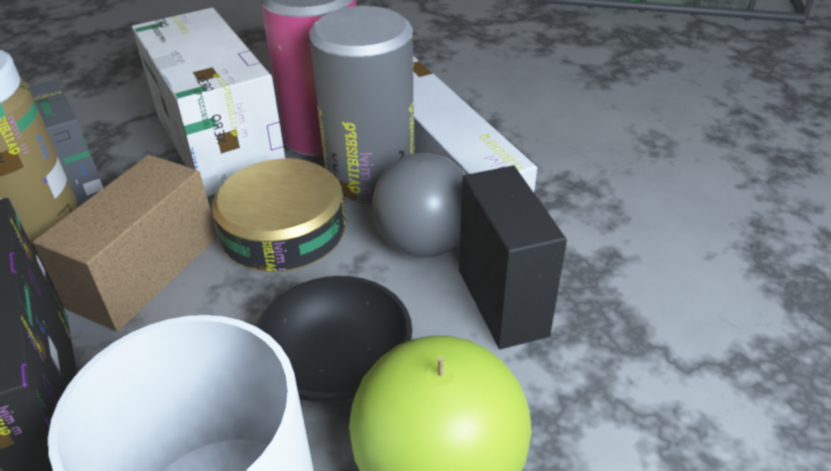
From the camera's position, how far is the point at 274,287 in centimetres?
44.9

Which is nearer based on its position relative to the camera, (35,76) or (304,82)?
(304,82)

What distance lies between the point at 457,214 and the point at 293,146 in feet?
0.591

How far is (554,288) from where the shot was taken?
0.387 m

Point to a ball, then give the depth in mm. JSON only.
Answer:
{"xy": [419, 204], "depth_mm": 422}

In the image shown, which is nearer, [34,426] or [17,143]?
[34,426]

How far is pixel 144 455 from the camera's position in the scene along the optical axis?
0.333 meters

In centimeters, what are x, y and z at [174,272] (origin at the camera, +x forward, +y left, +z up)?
(45.4, 15.4, -2.4)

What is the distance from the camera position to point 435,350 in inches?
12.36

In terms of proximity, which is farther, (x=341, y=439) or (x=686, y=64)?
(x=686, y=64)

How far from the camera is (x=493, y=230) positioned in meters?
0.373

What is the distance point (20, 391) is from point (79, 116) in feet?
1.262

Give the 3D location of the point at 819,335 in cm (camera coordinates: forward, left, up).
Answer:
(41.4, -23.6, -5.8)

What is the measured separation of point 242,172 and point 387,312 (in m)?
0.151

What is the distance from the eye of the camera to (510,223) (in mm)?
373

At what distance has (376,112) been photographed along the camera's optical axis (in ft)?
1.502

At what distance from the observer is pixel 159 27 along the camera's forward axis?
1.785 ft

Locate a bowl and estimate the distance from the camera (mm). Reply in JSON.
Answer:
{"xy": [335, 333], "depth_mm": 415}
